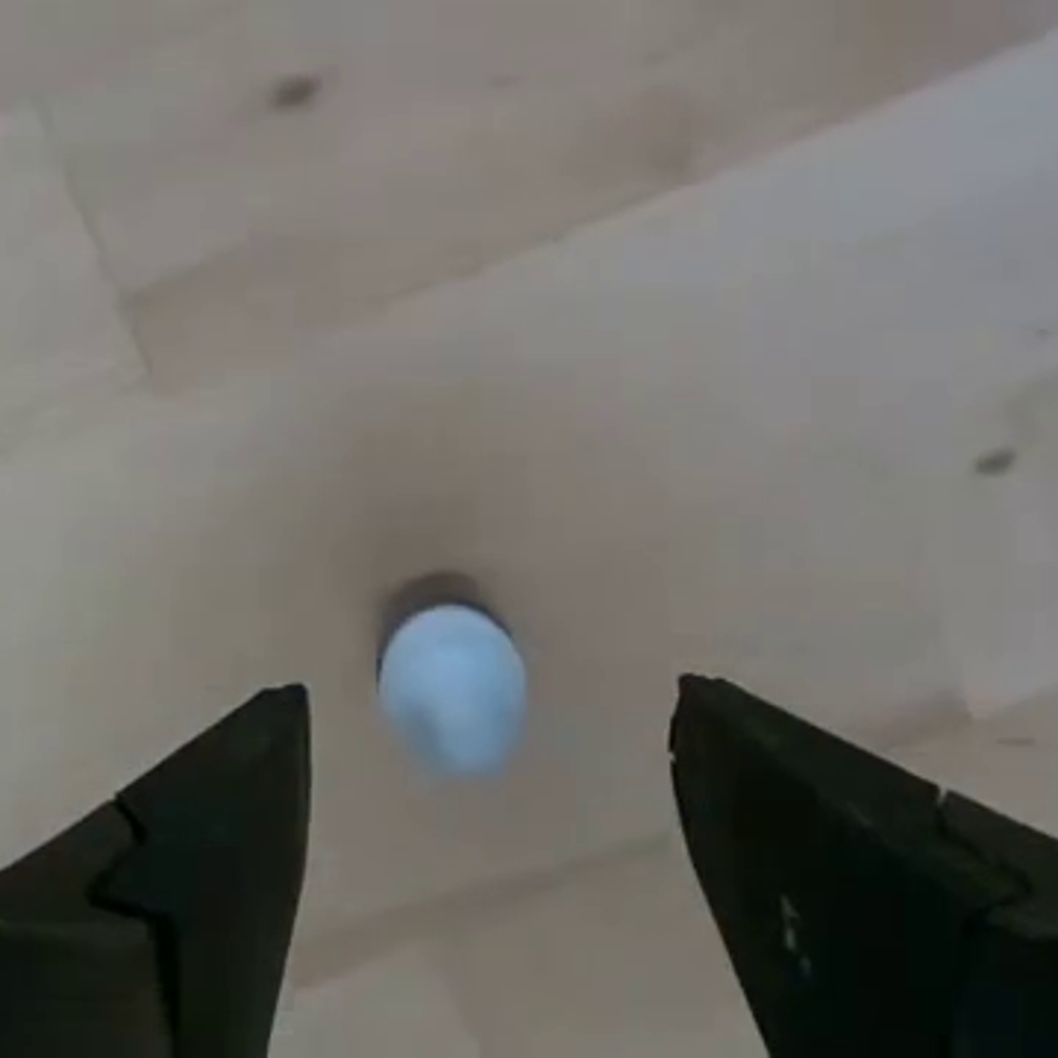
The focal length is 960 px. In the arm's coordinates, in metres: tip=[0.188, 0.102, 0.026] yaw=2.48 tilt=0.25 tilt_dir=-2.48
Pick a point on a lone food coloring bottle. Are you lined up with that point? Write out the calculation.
Lone food coloring bottle: pixel (451, 686)
Going straight down, the gripper lands at: (467, 673)
Gap right in the picture ≈ -0.002 m
Gap up in the picture ≈ 0.000 m
Picture right, in the arm's axes = (cos(yaw), sin(yaw)) = (cos(2.48), sin(2.48)) = (-0.789, 0.614)
Picture up, in the arm's axes = (-sin(yaw), cos(yaw)) = (-0.614, -0.789)
Move = gap right × picture right + gap up × picture up = -0.002 × (-0.789, 0.614) + 0.000 × (-0.614, -0.789) = (0.002, -0.001) m
Target = tip + move = (0.188, 0.102) + (0.002, -0.001) = (0.190, 0.101) m
Length of the move = √(0.002² + (-0.001)²) = 0.002 m
Lined up (within 0.02 m)? 0.002 < 0.02, so yes
